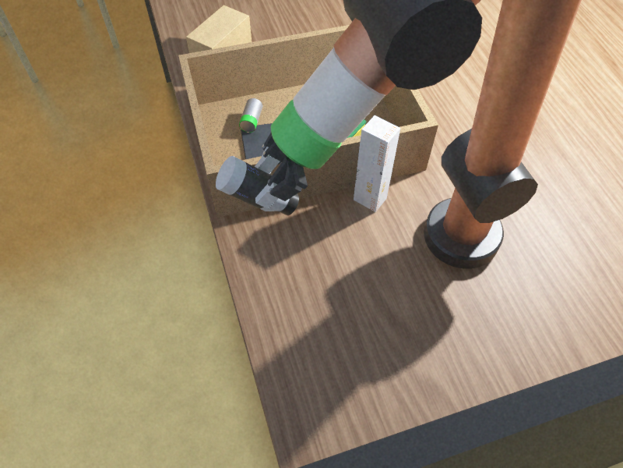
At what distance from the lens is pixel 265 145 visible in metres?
0.68

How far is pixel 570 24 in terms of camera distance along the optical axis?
576 millimetres

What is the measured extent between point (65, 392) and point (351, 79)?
58.40 inches

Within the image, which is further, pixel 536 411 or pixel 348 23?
pixel 348 23

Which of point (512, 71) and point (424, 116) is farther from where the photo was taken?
point (424, 116)

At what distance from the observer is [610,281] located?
0.93m

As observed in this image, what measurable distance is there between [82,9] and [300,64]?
6.609 ft

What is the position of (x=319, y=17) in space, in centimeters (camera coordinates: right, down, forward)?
(1.9, -50.7, 130.9)

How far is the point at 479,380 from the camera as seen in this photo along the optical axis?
2.729 feet

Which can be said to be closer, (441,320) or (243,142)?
(441,320)

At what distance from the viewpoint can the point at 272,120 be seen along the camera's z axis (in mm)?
1120

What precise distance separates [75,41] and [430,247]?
2.23 metres

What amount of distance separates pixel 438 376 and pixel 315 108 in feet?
1.53

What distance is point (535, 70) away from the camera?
0.61 meters

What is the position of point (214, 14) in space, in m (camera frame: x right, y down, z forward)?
(-0.201, -0.454, 1.155)

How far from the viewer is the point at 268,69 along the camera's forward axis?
1.12 m

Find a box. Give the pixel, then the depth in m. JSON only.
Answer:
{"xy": [375, 162], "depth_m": 0.900}

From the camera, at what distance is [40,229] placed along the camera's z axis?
197.4cm

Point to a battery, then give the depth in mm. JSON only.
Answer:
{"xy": [251, 115], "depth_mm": 1071}
